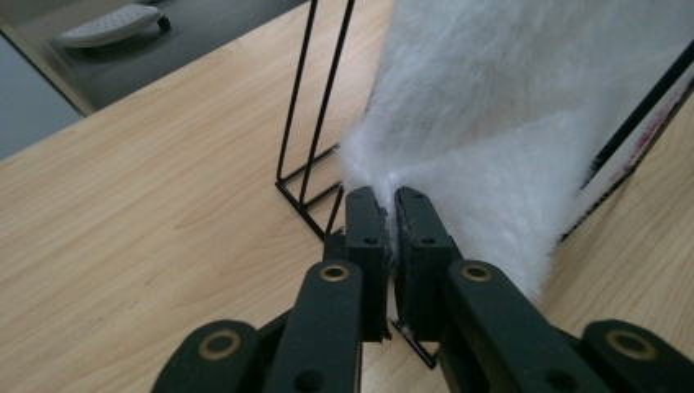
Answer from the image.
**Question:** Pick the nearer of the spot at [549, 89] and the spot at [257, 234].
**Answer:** It's the spot at [549, 89].

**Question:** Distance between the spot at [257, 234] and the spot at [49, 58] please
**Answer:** Close to 138.2 centimeters.

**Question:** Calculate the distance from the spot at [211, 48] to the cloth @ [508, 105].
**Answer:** Estimated: 158.1 centimeters.

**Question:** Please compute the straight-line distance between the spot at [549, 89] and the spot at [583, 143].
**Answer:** Roughly 2.1 centimeters in a straight line.

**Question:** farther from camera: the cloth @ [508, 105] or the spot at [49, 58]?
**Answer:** I'd go with the spot at [49, 58].

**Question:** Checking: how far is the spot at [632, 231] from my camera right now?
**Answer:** I'd estimate 21.5 centimeters.

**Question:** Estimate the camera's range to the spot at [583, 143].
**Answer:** Approximately 11.3 centimeters.

